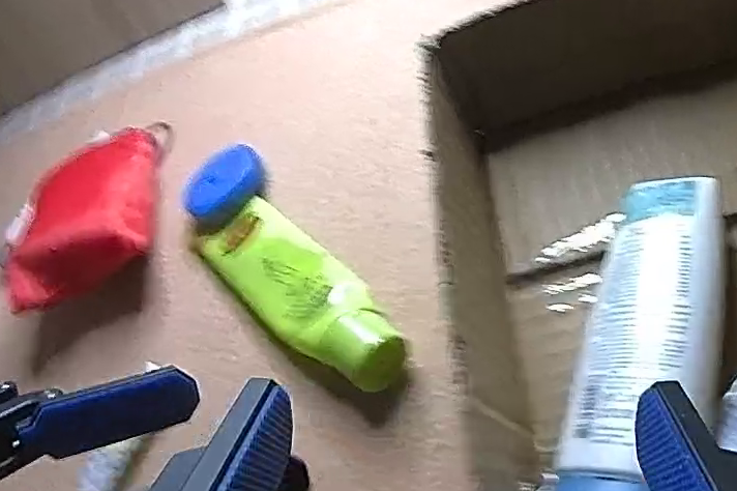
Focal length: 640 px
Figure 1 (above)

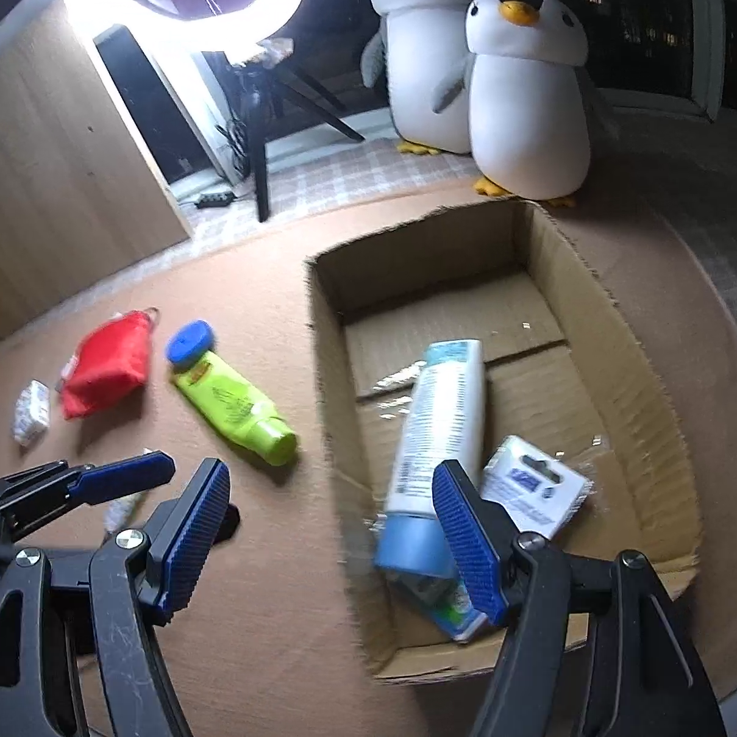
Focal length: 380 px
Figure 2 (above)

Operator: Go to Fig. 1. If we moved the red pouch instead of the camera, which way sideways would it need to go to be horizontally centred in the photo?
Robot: right
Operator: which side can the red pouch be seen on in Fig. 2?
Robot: left
